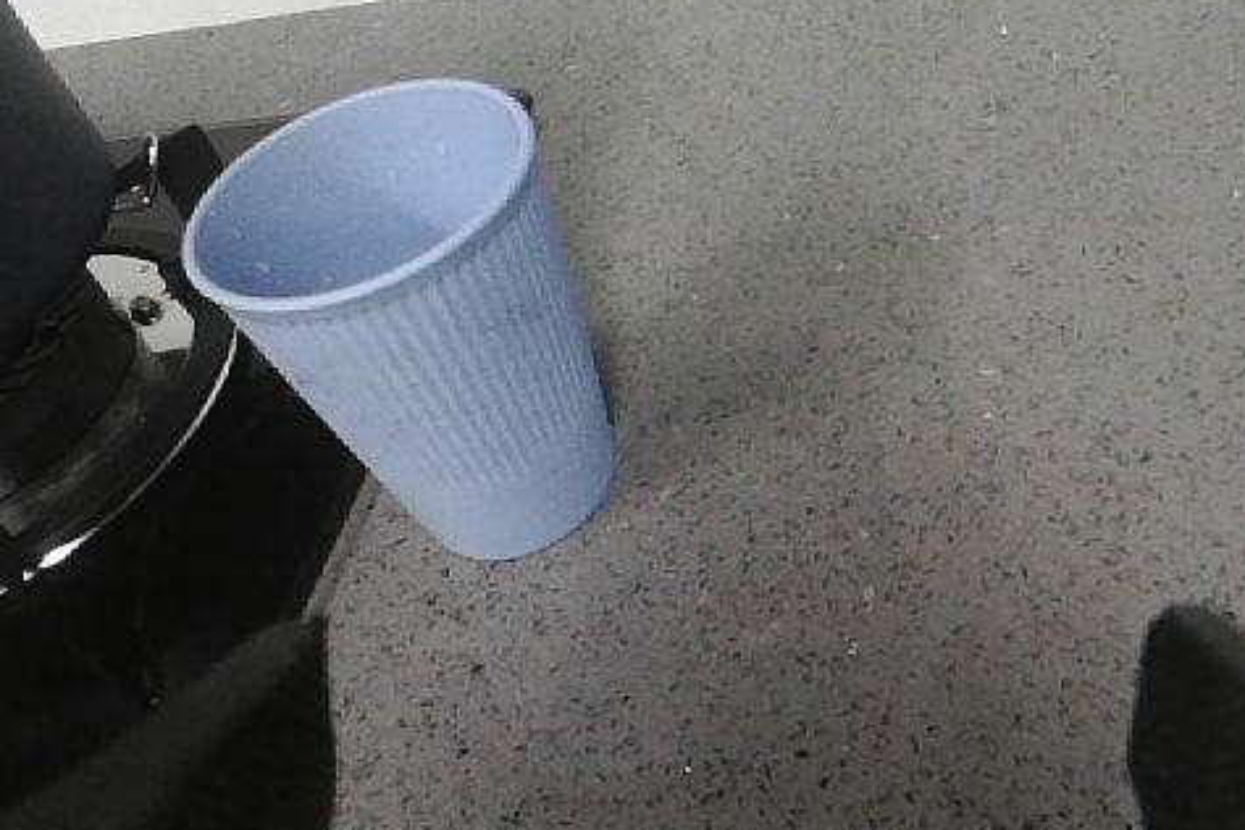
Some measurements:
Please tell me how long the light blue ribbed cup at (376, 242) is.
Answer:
11.9 cm.
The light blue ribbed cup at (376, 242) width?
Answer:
7.1 cm.
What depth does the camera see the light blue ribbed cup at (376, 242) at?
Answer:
33.7 cm.
